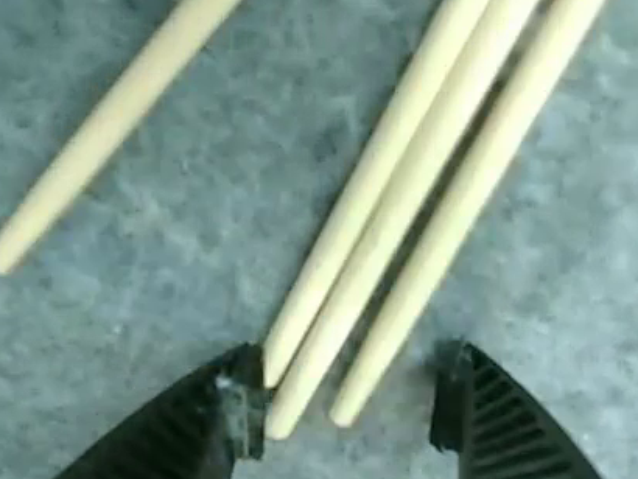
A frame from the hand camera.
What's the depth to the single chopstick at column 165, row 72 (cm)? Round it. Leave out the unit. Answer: 11
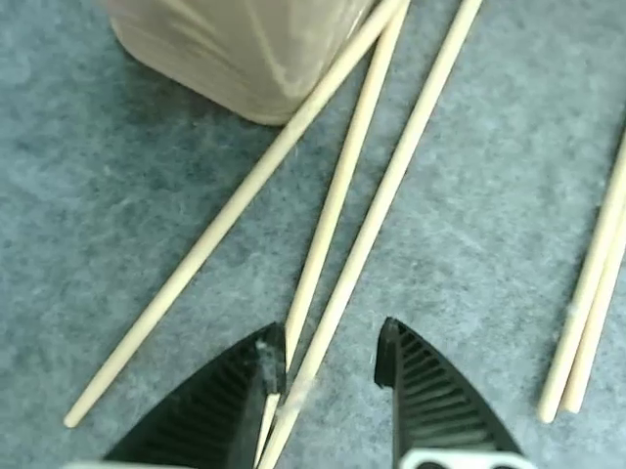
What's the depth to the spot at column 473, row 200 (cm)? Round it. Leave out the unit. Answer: 14
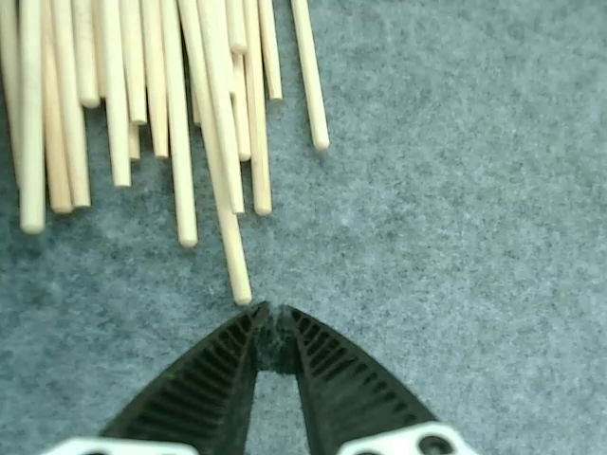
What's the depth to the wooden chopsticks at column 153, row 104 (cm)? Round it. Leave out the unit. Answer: 16
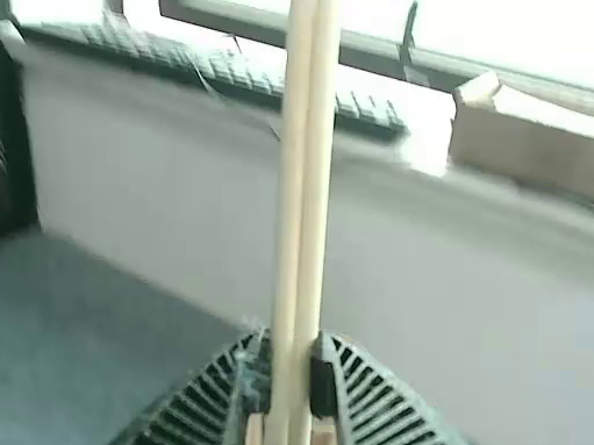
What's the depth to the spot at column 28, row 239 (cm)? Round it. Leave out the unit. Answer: 71
